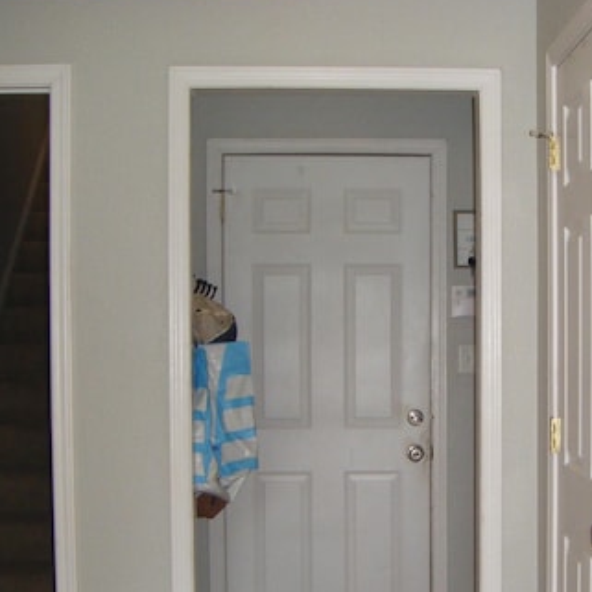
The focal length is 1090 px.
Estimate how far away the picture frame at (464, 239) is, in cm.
434.0
